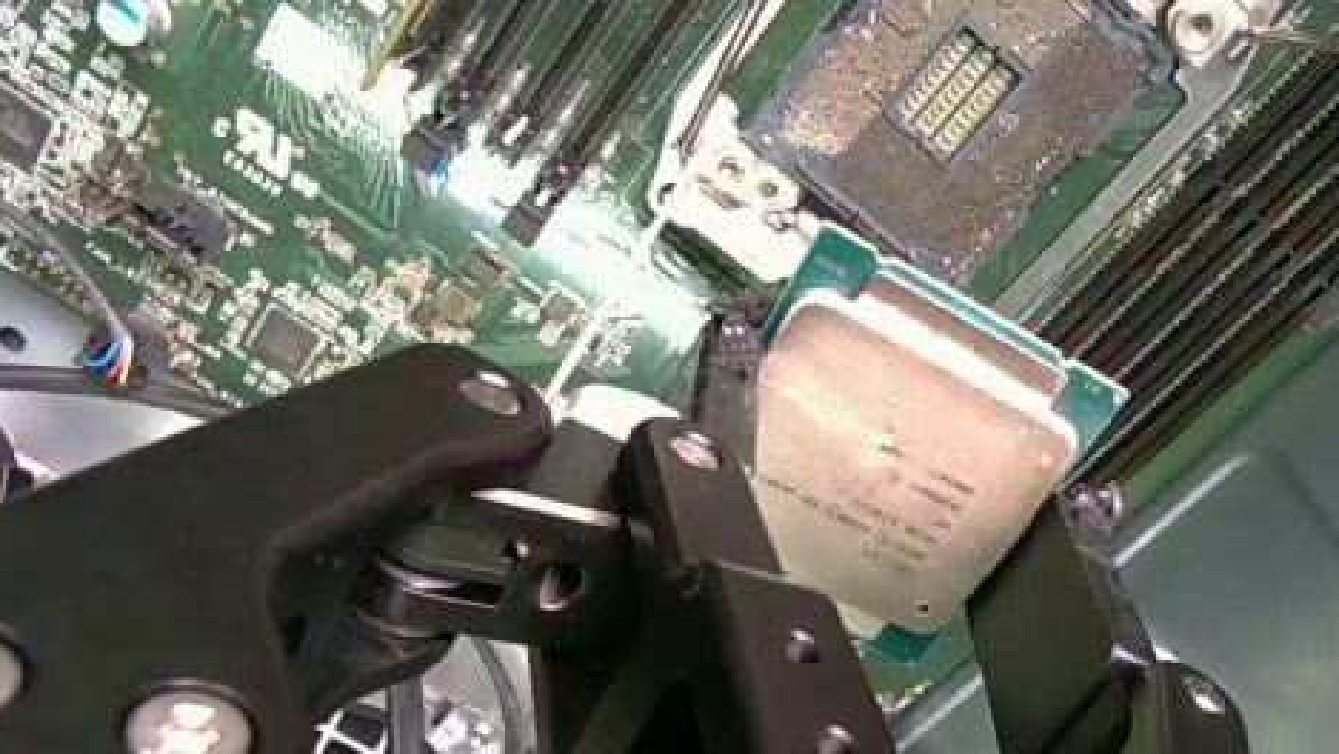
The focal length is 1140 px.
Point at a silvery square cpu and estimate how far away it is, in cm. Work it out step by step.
Location: (912, 475)
Endpoints: (764, 353), (1026, 526)
Span in the image = √((1026 - 764)² + (526 - 353)²) = 314 px
Physical span ≈ 4.3 cm
Depth = focal length × physical span / span in the image = 1140 × 4.3 / 314 = 15.6 cm
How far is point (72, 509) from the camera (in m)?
0.072
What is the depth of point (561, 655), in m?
0.111
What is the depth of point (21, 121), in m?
0.205
